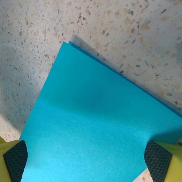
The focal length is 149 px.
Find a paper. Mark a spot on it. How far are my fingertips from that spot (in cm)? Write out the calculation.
Where the fingertips would meet: pixel (86, 147), depth ~ 9.3 cm
Paper: pixel (107, 132), depth ~ 10.4 cm
Ahead = object depth - fingertip depth = 10.4 - 9.3 = 1.1 cm
Right of the fingertips ~ 1.4 cm
Down from the fingertips ~ -0.6 cm
Total distance = sqrt(ahead**2 + right**2 + down**2) = sqrt(1.1**2 + 1.4**2 + (-0.6)**2) = 1.9 cm
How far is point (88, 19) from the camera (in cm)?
10.0
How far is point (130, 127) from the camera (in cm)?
9.4
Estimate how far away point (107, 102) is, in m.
0.099
